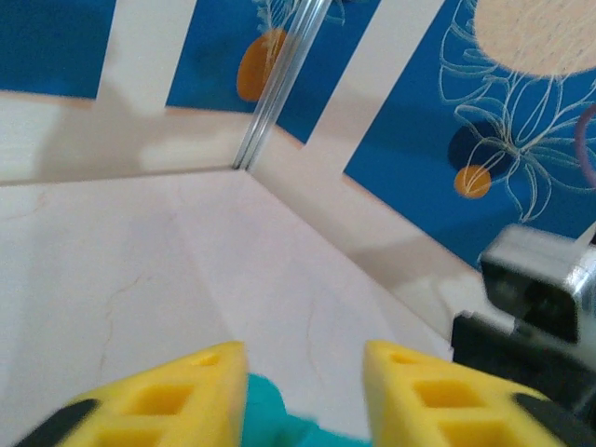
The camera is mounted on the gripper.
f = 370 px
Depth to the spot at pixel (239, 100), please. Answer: 78.2 centimeters.
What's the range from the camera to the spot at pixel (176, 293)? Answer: 48.1 centimeters.
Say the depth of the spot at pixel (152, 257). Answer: 51.2 centimeters.
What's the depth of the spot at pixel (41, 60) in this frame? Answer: 45.2 centimeters.
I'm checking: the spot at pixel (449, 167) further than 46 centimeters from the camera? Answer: Yep.
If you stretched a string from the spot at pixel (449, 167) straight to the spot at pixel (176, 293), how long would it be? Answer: 52.7 centimeters.
